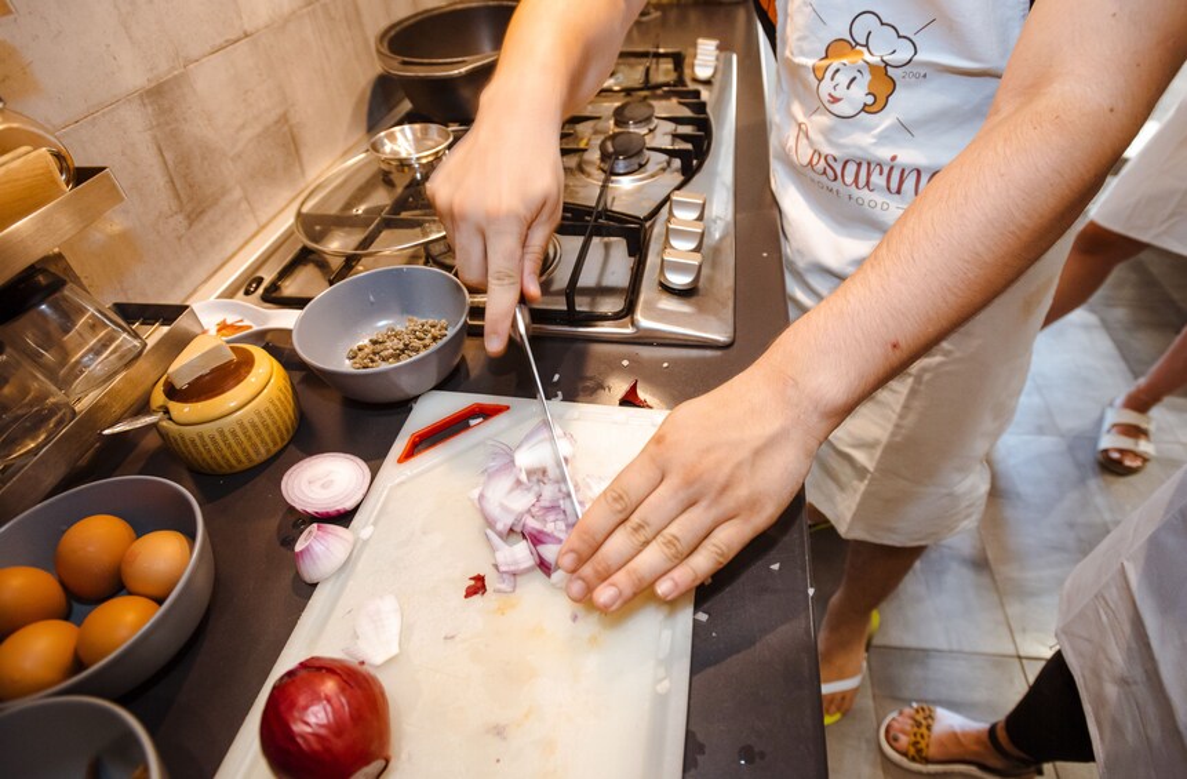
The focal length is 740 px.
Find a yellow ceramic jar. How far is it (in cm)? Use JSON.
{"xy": [229, 412], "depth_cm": 52.9}
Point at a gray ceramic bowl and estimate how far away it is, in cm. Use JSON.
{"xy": [374, 316], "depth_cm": 66.7}
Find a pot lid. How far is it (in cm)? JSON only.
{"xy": [367, 211], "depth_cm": 81.6}
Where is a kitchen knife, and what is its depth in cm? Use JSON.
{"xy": [543, 403], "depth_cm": 56.9}
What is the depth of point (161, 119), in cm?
67.9
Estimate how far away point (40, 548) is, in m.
0.487
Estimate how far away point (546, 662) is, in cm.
46.4
